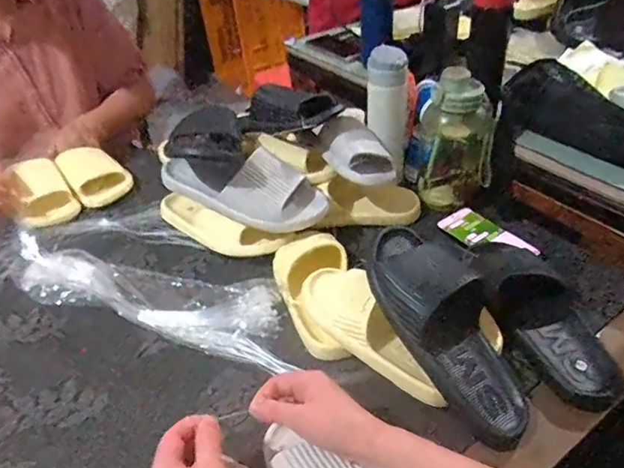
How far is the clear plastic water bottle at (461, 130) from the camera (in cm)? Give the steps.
Opposite edges: (458, 66), (452, 211)
True span parallel to the image plane ≈ 23.6 cm
Span in the image = √((458 - 452)² + (211 - 66)²) = 145 px
Focal length ≈ 490 px
Depth = focal length · true span / span in the image = 490 · 23.6 / 145 = 79.8 cm
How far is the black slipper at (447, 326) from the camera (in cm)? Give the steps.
Opposite edges: (387, 229), (516, 446)
True span parallel to the image plane ≈ 29.2 cm
Span in the image = √((516 - 387)² + (446 - 229)²) = 252 px
Depth = focal length · true span / span in the image = 490 · 29.2 / 252 = 56.8 cm
